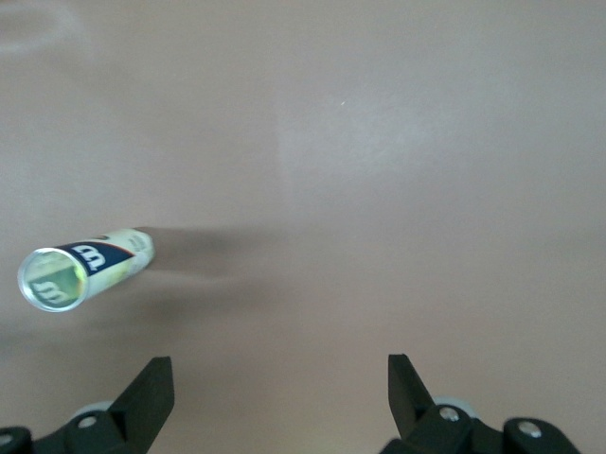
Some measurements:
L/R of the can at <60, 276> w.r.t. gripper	Left.
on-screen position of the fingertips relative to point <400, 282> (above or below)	Below.
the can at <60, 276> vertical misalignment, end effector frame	Down: 3.6 centimetres.
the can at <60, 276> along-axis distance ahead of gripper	30.0 centimetres.
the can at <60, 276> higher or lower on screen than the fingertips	Higher.
